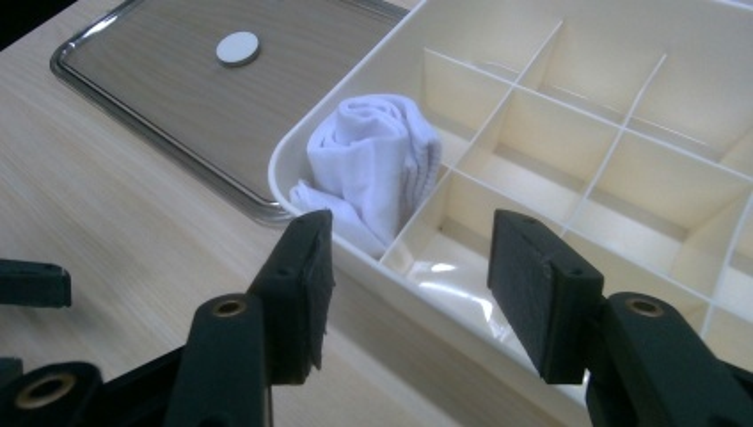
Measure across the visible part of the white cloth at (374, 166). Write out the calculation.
Real size ≈ 5.8 cm
Edge pixels: (316, 128), (423, 199)
Size in the image = √((423 − 316)² + (199 − 128)²) = 128 px
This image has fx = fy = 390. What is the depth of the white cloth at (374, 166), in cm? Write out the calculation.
Distance = focal length × real size / size in the image = 390 × 5.8 / 128 = 17.7 cm
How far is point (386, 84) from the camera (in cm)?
20.9
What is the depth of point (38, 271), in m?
0.19
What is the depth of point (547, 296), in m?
0.07
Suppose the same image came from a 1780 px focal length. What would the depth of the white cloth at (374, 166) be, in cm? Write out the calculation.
Distance = focal length × real size / size in the image = 1780 × 5.8 / 128 = 80.7 cm
